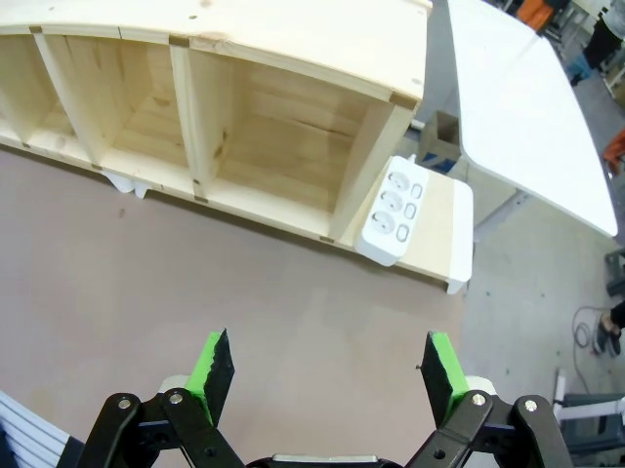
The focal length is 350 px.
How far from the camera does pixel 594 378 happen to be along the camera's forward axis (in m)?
1.556

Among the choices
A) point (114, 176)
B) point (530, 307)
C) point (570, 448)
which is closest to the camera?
point (114, 176)

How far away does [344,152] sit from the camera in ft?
1.841

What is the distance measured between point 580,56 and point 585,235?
2237 mm

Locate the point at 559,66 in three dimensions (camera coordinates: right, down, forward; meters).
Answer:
(1.132, -0.812, 1.206)

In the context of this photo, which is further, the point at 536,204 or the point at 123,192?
the point at 536,204

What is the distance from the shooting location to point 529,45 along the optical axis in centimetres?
121.0

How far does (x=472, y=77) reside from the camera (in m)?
0.921

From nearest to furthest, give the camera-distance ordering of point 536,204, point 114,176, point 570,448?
point 114,176
point 570,448
point 536,204

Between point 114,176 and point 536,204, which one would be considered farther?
point 536,204

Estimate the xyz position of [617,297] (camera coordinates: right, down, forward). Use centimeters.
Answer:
(219.3, 39.7, 185.1)

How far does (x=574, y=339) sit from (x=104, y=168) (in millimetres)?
2321

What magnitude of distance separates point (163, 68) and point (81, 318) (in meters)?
0.418

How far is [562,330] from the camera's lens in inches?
65.34

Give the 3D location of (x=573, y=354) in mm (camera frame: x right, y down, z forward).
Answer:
(1527, 655, 1607)

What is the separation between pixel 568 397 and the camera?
1422 millimetres

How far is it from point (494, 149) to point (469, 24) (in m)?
0.729

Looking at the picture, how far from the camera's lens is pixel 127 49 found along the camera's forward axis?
16.47 inches

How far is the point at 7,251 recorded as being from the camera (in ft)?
1.473

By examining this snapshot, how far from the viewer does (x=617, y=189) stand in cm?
246.8

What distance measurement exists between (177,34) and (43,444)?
569 millimetres

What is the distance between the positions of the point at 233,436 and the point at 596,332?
233.5cm

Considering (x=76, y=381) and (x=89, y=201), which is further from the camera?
(x=89, y=201)
